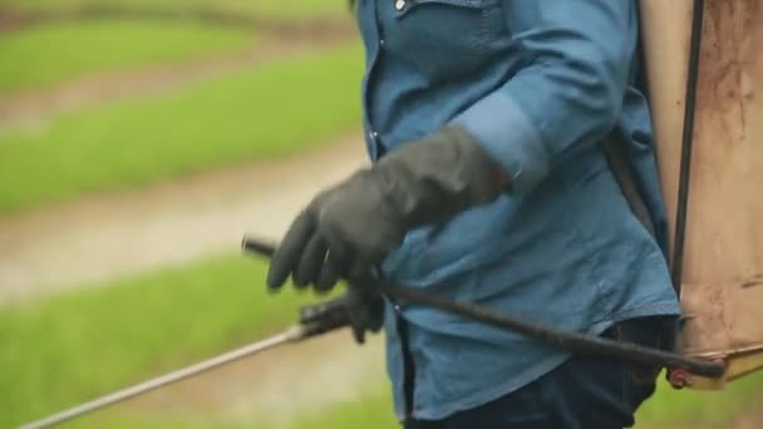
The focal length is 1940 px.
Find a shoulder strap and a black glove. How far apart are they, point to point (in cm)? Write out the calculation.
Shoulder strap: at (628, 182), depth ≈ 214.9 cm
Black glove: at (385, 210), depth ≈ 197.7 cm
Gap across the image ≈ 27.0 cm
Depth gap = 214.9 − 197.7 = 17.2 cm
Total distance = √(gap across the image² + depth gap²) = √(27.0² + 17.2²) = 32.0 cm
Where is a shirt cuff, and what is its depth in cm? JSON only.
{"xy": [508, 139], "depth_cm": 197.7}
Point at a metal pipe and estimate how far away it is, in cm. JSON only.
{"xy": [527, 328], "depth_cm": 210.2}
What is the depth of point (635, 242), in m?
2.134
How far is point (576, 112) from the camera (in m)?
1.978
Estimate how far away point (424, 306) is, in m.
2.197
